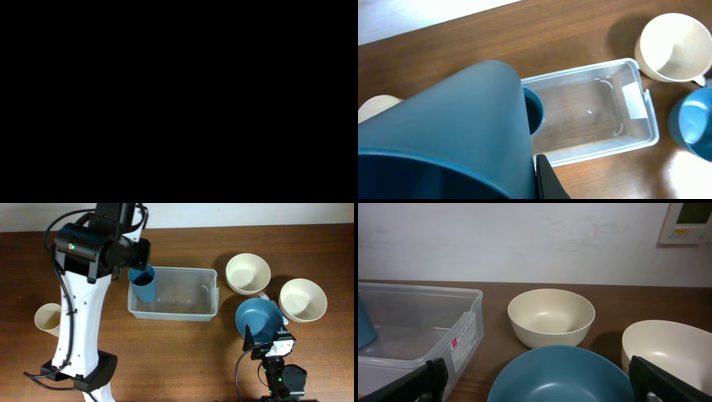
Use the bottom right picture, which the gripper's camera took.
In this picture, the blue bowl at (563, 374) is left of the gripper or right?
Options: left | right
right
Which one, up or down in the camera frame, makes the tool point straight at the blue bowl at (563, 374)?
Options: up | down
down
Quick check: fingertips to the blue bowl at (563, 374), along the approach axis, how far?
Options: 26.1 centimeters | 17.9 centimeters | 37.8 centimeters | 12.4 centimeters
12.4 centimeters
